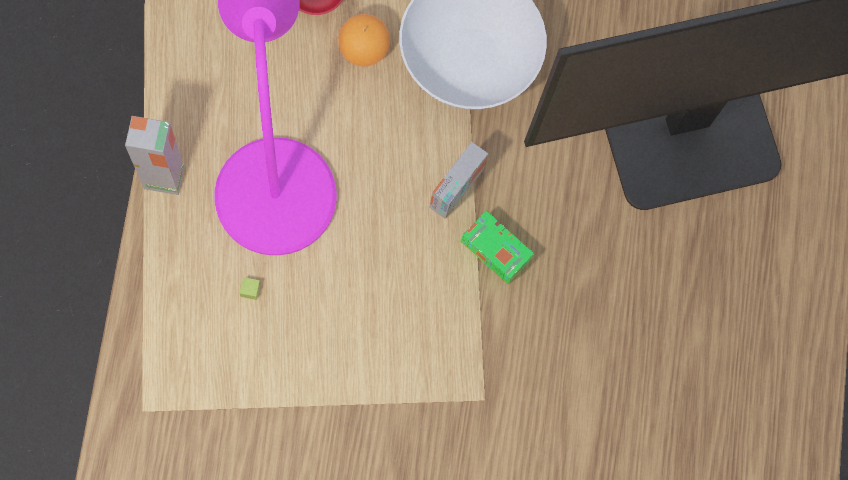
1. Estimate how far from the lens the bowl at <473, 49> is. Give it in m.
2.06
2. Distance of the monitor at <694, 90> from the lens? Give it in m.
1.83
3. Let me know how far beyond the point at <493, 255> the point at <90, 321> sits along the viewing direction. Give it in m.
0.64
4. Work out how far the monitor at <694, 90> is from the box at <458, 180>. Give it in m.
0.32
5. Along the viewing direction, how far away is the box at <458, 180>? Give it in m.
1.94
